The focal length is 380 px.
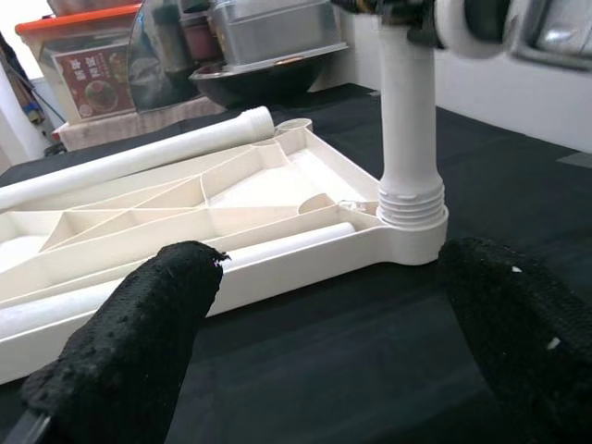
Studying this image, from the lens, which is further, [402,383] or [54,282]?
[54,282]

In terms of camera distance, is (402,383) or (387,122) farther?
(387,122)

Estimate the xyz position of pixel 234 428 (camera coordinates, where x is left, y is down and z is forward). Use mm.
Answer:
(32, 99, 178)

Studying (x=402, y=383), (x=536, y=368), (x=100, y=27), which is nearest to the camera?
(x=536, y=368)

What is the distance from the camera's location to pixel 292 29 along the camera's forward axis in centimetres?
74.9

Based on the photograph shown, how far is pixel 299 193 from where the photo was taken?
0.376 metres

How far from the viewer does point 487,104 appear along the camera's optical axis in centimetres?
48.3

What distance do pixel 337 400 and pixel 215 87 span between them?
29.66 inches

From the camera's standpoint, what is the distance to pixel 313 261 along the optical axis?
245mm

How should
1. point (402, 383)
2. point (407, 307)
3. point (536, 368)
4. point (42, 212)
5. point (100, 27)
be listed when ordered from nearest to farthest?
1. point (536, 368)
2. point (402, 383)
3. point (407, 307)
4. point (42, 212)
5. point (100, 27)

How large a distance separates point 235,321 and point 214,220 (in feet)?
0.335

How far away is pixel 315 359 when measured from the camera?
206 mm

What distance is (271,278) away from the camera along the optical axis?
0.792 feet

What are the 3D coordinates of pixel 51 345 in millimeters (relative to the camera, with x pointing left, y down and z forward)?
(142, 70, 211)

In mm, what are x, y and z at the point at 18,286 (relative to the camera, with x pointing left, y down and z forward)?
(207, 46, 272)

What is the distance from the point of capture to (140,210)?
333 millimetres

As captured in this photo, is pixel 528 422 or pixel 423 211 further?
pixel 423 211

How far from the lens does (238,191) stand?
404mm

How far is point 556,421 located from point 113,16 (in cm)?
113.6

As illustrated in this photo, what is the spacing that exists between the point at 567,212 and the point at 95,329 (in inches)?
12.74

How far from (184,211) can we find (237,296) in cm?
12.0

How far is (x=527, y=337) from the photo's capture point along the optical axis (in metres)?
0.067

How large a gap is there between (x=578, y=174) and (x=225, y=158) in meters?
0.364
